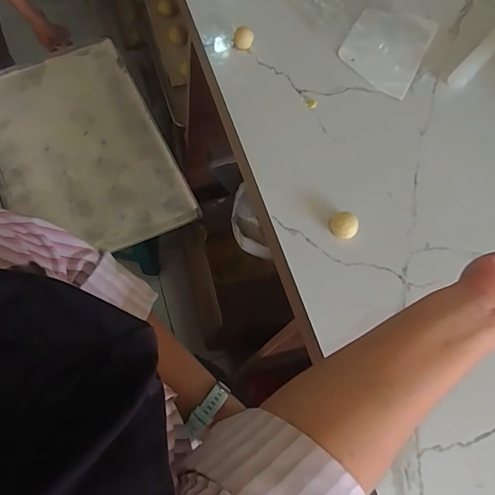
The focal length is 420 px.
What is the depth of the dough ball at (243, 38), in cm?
68.3
